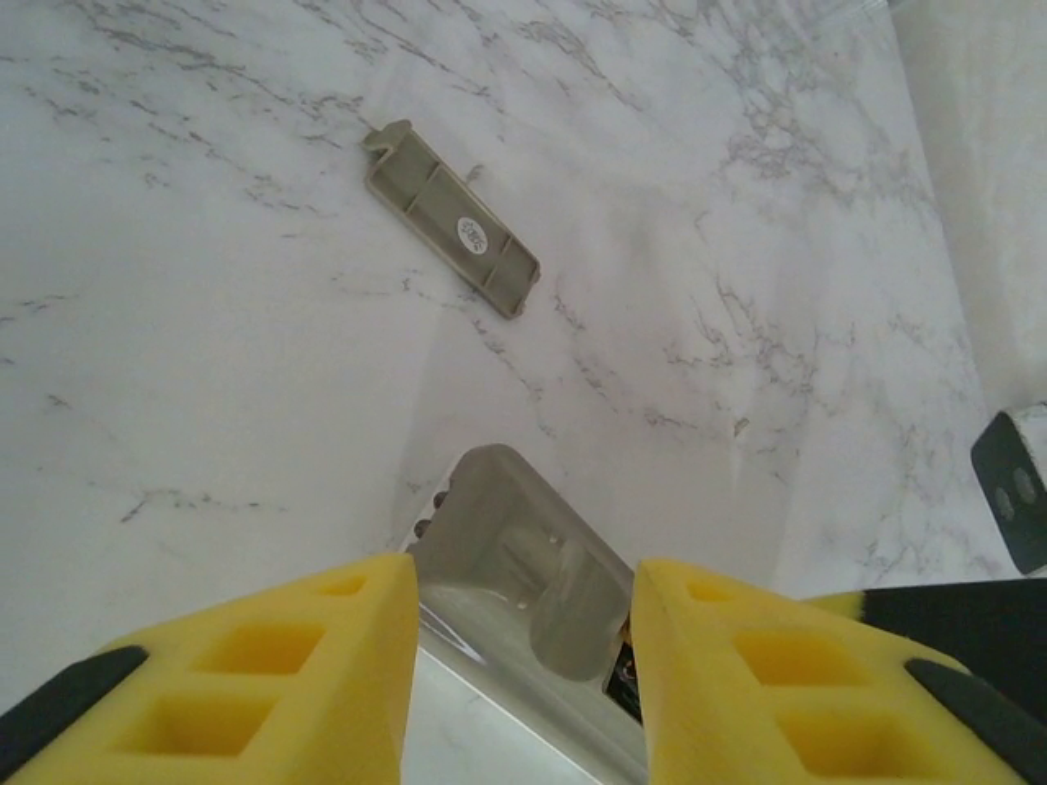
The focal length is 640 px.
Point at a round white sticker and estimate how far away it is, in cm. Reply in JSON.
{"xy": [470, 233], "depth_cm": 17.9}
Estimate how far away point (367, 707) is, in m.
0.069
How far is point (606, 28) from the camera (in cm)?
25.2
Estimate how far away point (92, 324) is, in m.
0.116
